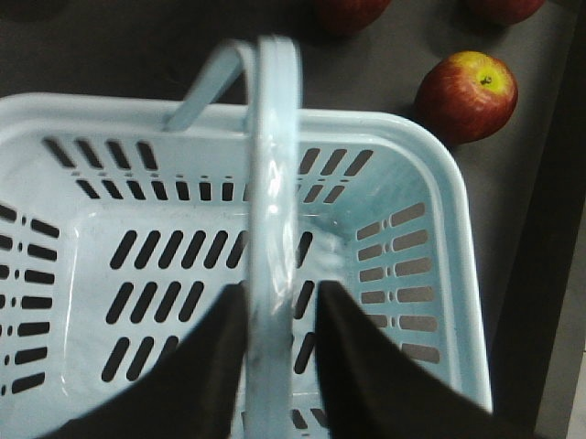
Question: Please tell me how far I should go up or down in the gripper's own frame to center on the dark apple located at column 467, row 96.
Answer: Up 19 millimeters

Question: How far is the basket from where the fingertips are?
Answer: 249 millimeters

Question: Is the dark apple located at column 467, row 96 on the gripper's right or left side?
Answer: Right

Question: Would the dark apple located at column 467, row 96 remain out ahead of the end effector after it moves 200 millimeters forward? (yes/no)
Answer: Yes

